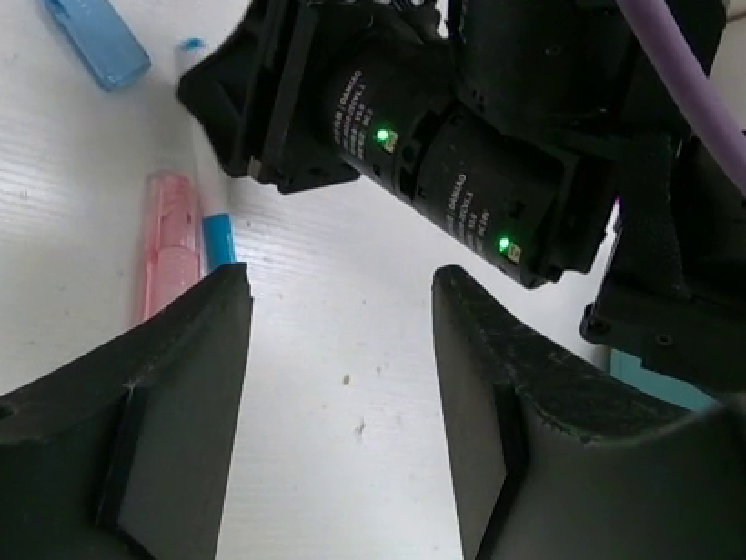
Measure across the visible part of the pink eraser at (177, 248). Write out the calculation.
True size ~ 2.5 cm
Endpoints: (145, 246), (201, 251)
Size in the image = sqrt((201 - 145)**2 + (251 - 246)**2) = 56 px
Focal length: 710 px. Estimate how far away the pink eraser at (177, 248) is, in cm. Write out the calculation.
Depth = focal length * true size / size in the image = 710 * 2.5 / 56 = 31.7 cm
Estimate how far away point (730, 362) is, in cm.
19.5
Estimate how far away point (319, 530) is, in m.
0.348
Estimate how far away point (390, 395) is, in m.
0.400
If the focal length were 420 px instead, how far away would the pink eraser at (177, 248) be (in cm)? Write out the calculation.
Depth = focal length * true size / size in the image = 420 * 2.5 / 56 = 18.8 cm
